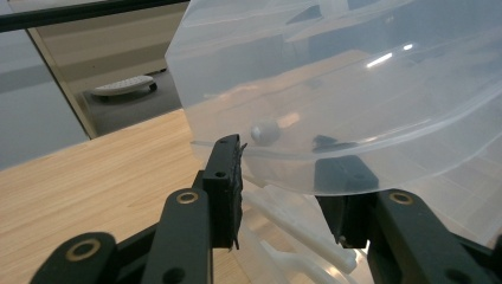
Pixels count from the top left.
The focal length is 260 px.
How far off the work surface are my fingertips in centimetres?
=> 17.0 centimetres
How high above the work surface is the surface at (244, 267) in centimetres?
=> 0.0 centimetres
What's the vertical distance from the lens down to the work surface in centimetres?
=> 24.6 centimetres
